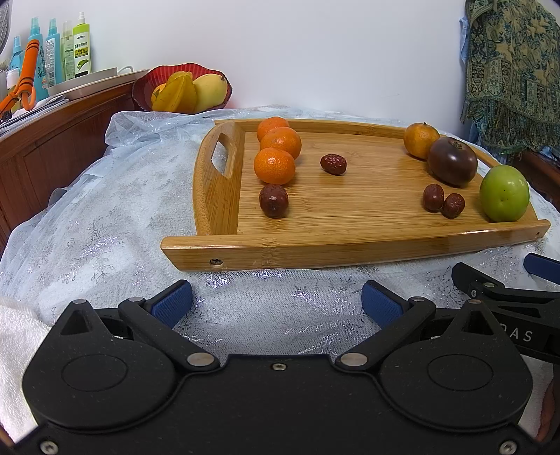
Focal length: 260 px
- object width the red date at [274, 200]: 0.8 inches
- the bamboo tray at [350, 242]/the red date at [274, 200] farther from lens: the red date
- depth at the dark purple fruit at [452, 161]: 9.3 inches
